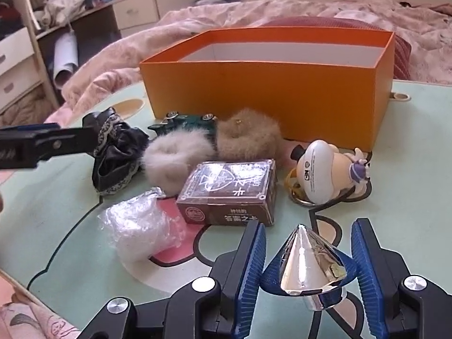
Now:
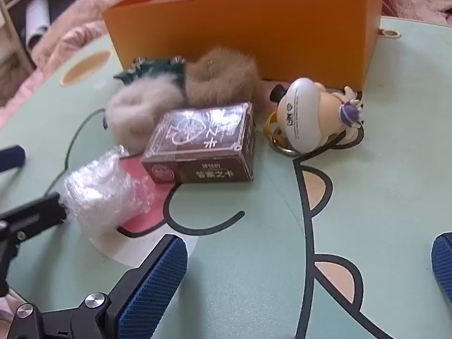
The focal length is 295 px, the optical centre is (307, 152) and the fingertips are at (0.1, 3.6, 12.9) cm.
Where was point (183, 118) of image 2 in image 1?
[214, 169]
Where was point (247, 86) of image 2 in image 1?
[271, 145]
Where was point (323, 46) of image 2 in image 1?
[338, 111]
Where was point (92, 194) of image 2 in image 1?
[132, 225]
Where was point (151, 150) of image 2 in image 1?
[185, 193]
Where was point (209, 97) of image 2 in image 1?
[238, 153]
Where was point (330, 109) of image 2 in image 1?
[342, 167]
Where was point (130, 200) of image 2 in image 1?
[165, 235]
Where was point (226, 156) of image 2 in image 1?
[252, 203]
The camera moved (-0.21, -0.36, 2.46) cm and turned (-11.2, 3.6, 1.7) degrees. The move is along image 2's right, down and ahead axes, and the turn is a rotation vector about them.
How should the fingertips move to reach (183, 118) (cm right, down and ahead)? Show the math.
Same point in image 1: (214, 169)
Lens distortion: small
Without the rotation = (214, 169) rotated by (11.2, -3.6, -1.7) degrees = (192, 114)
Disparity in x = 192 - 183 = 9 px, too small to triangulate
Estimated depth: about 15.1 cm
Right of the camera: about -6.8 cm
Down from the camera: about -1.9 cm
Offset = (right, down, depth) - fingertips = (-6.8, -1.9, 15.1) - (0.1, 3.6, 12.9) = (-6.9, -5.5, 2.2) cm
Between the fingers? no
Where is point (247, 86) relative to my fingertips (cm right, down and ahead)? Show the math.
Same point in image 1: (271, 145)
Lens distortion: small
Without the rotation = (271, 145) rotated by (11.2, -3.6, -1.7) degrees = (250, 87)
Disparity in x = 250 - 247 = 3 px, too small to triangulate
Estimated depth: about 16.2 cm
Right of the camera: about -3.4 cm
Down from the camera: about -3.8 cm
Offset = (right, down, depth) - fingertips = (-3.4, -3.8, 16.2) - (0.1, 3.6, 12.9) = (-3.5, -7.4, 3.3) cm
Between the fingers? no
